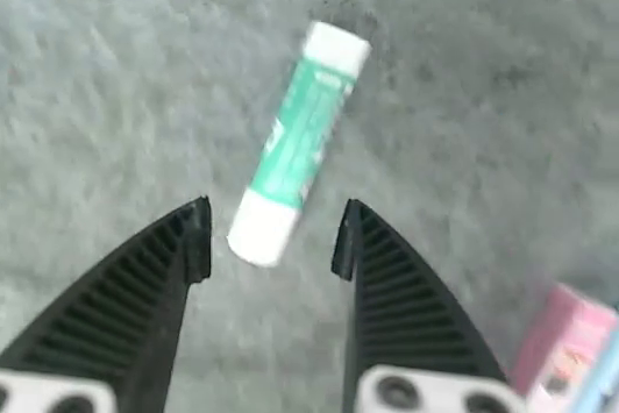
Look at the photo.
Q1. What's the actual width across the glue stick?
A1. 0.021m.

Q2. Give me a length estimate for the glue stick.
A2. 0.092m.

